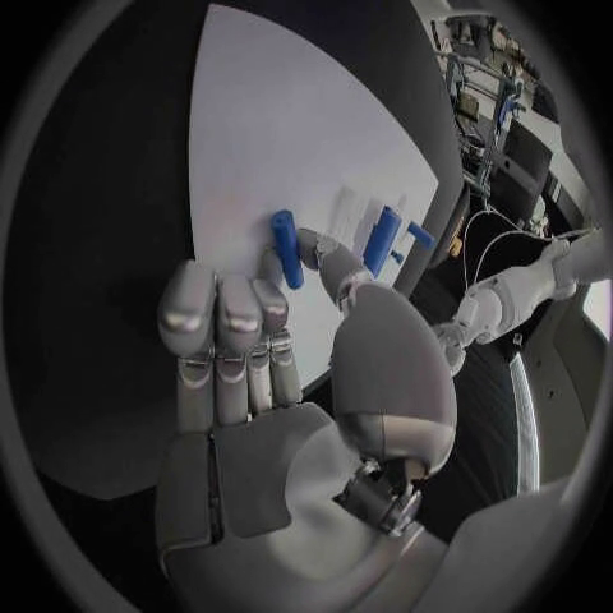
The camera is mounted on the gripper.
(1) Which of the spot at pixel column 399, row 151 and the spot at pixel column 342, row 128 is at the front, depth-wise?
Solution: spot at pixel column 342, row 128
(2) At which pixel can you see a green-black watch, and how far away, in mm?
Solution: Not visible
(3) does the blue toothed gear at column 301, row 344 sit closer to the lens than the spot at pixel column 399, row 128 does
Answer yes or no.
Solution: Blue toothed gear not found
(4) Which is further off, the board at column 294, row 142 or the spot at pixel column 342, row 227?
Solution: spot at pixel column 342, row 227
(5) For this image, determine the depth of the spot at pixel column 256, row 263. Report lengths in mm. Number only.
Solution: 118
